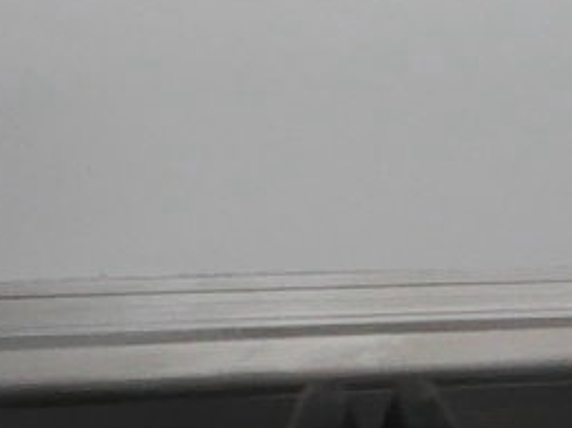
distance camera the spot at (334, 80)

About 7.9 inches.

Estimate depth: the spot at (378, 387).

About 7.6 inches.

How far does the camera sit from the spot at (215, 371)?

About 7.5 inches.

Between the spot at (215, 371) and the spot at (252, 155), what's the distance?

About 1.5 inches.

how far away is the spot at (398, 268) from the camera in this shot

About 7.9 inches.

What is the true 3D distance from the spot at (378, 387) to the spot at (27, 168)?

About 2.8 inches.

